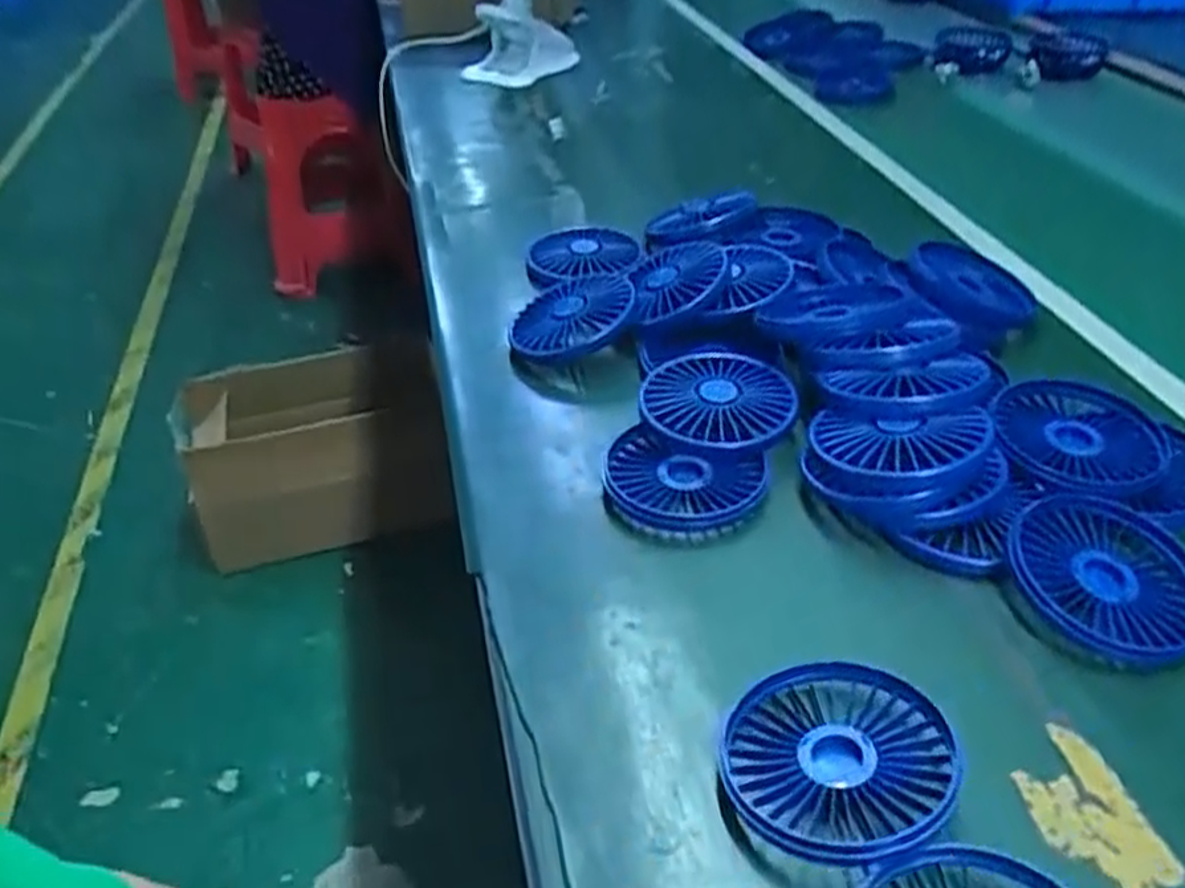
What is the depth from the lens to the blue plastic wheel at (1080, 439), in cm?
49.1
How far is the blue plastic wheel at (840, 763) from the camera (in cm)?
35.3
